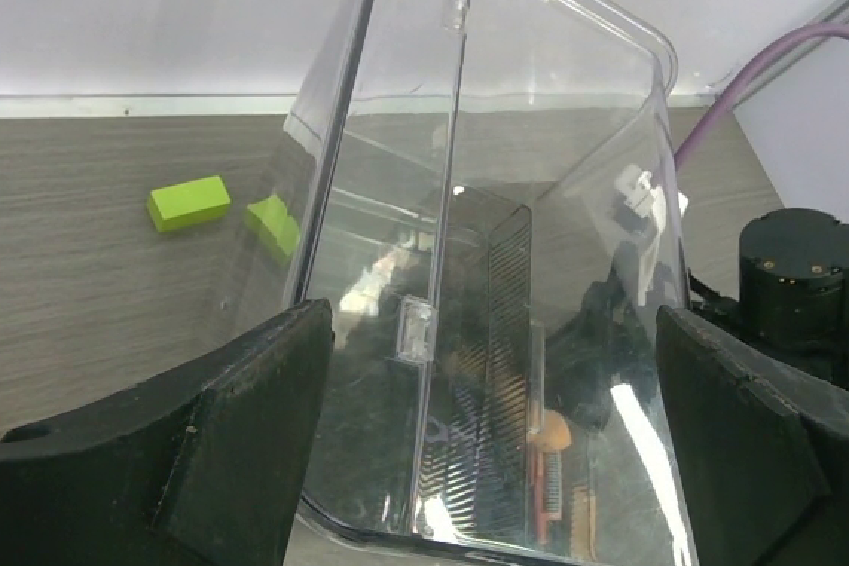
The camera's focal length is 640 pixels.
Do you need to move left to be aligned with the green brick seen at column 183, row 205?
Yes
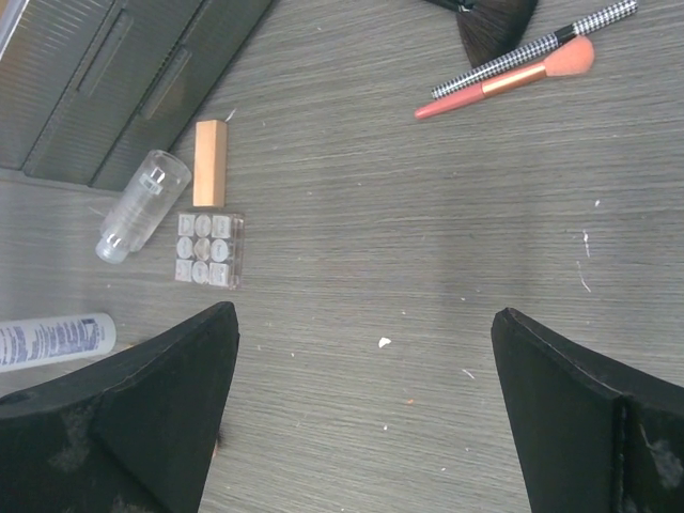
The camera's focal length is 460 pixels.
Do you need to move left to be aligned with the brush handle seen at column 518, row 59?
No
